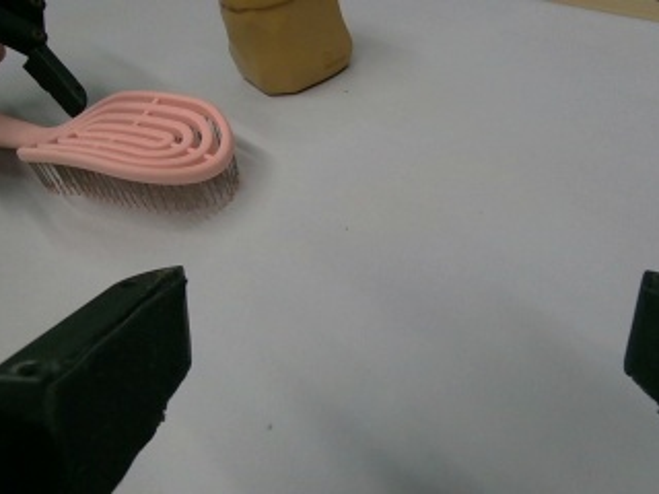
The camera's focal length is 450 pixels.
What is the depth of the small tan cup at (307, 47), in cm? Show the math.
Real span ≈ 8.2 cm
Edge pixels: (229, 47), (351, 47)
Span in the image = 351 - 229 = 122 px
Distance from the camera = focal length × real span / span in the image = 450 × 8.2 / 122 = 30.2 cm
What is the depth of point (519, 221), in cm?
20.7
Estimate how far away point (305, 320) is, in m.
0.186
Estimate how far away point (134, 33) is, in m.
0.414
